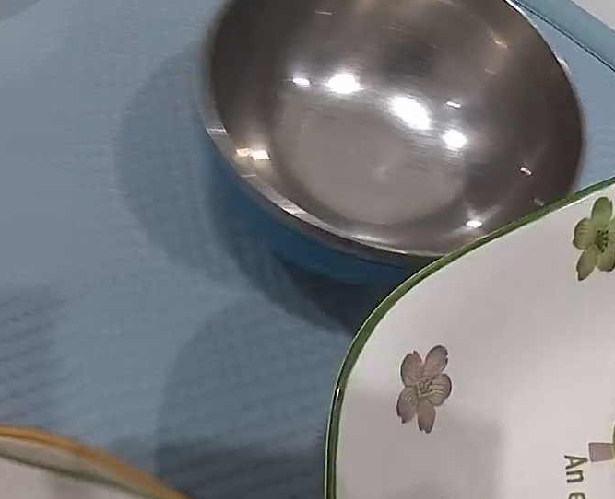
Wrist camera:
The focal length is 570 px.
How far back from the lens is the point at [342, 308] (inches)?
Roughly 8.0 inches.
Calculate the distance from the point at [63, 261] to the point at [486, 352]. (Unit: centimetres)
Approximately 14.9 centimetres.
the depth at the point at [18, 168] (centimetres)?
About 20.5 centimetres.
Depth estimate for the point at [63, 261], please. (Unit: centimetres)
It's 19.4 centimetres away.
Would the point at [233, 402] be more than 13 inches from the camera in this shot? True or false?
False.
